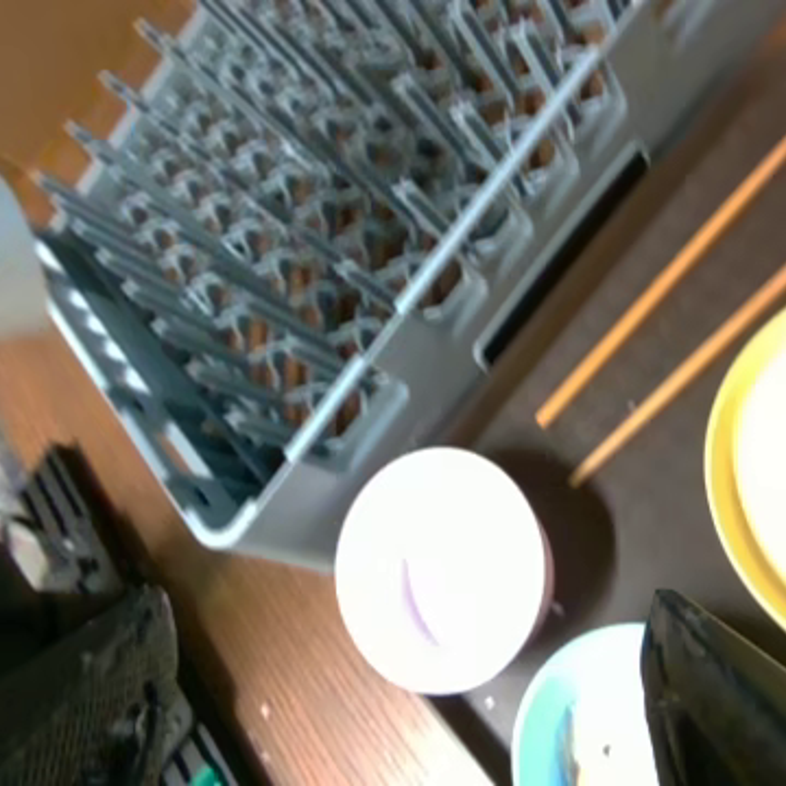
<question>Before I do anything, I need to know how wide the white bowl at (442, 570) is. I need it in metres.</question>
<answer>0.119</answer>
